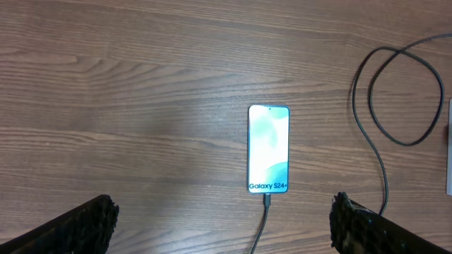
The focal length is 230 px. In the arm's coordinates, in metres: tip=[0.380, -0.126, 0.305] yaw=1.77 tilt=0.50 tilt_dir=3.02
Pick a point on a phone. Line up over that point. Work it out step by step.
Phone: at (267, 116)
Where the gripper would land: (195, 149)
Offset right in the image ≈ 0.126 m
Offset up in the image ≈ 0.060 m
Image right, in the arm's axes = (cos(yaw), sin(yaw)) = (cos(1.77), sin(1.77)) = (-0.198, 0.980)
Image up, in the arm's axes = (-sin(yaw), cos(yaw)) = (-0.980, -0.198)
Move = offset right × image right + offset up × image up = 0.126 × (-0.198, 0.980) + 0.060 × (-0.980, -0.198) = (-0.084, 0.112) m
New position = tip + move = (0.380, -0.126) + (-0.084, 0.112) = (0.296, -0.014) m
Distance to move = √((-0.084)² + 0.112²) = 0.140 m
Lined up to begin with (within 0.02 m)? 0.140 ≥ 0.02, so no
